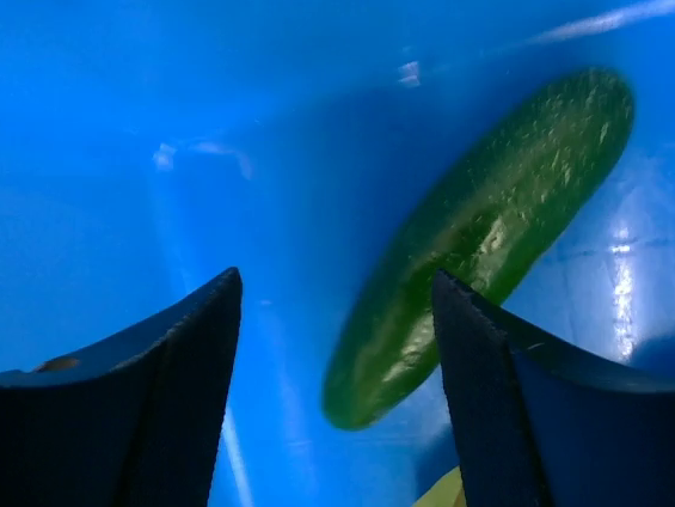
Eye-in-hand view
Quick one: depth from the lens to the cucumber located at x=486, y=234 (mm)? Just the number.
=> 165
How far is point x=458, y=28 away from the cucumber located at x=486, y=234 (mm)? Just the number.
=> 79
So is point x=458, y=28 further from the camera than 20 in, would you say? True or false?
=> false
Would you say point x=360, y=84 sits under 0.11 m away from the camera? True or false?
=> false
